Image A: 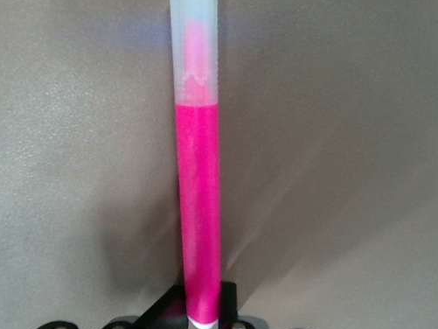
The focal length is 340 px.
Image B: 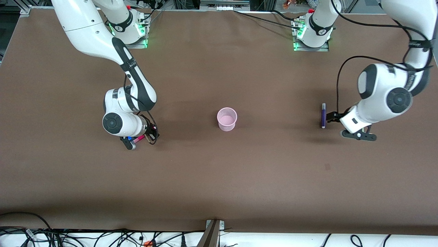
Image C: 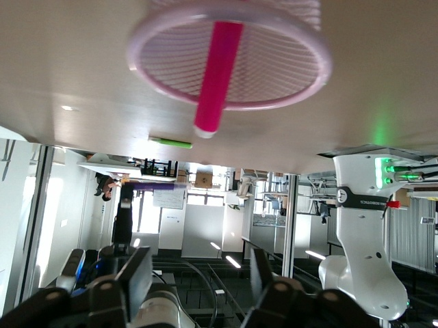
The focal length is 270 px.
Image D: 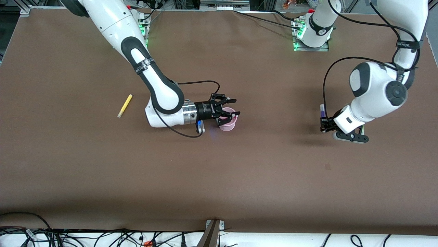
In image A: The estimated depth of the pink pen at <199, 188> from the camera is 5.0 in.
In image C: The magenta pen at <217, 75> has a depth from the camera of 5.8 in.
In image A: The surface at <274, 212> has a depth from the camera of 5.7 in.
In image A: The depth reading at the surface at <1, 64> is 4.6 in.
